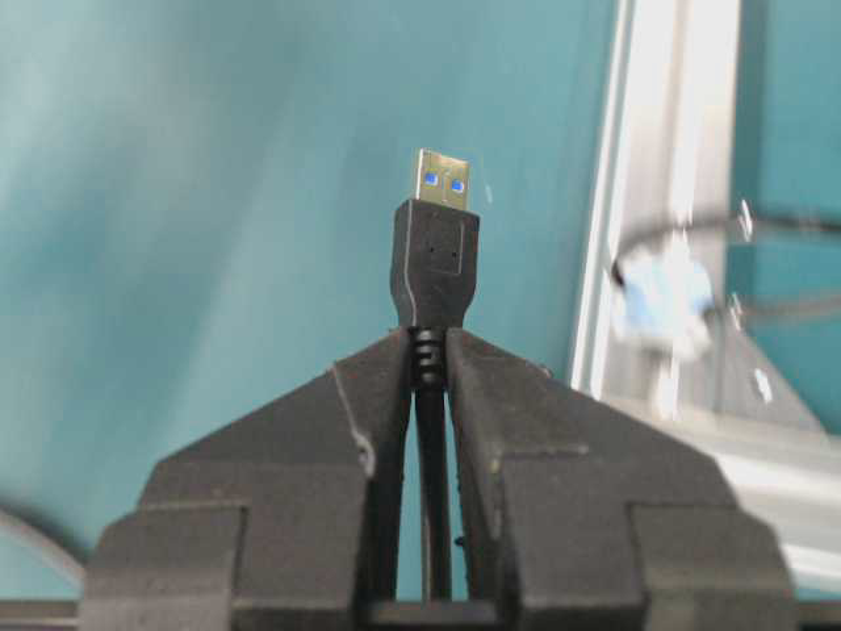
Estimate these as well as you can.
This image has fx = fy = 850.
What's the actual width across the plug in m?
Something like 0.016 m.
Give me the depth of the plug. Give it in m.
It's about 0.165 m away.
